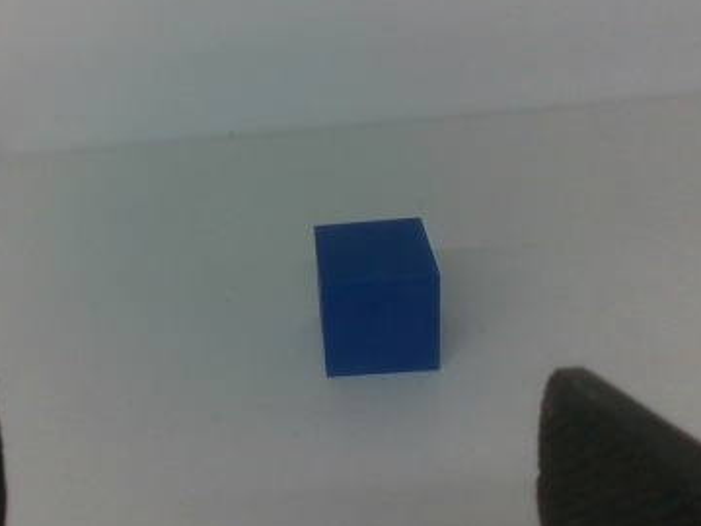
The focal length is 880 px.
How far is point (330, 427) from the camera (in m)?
0.375
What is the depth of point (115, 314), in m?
0.464
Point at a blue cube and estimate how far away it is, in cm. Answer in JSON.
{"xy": [376, 295], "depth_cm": 37.4}
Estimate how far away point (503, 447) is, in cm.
35.4
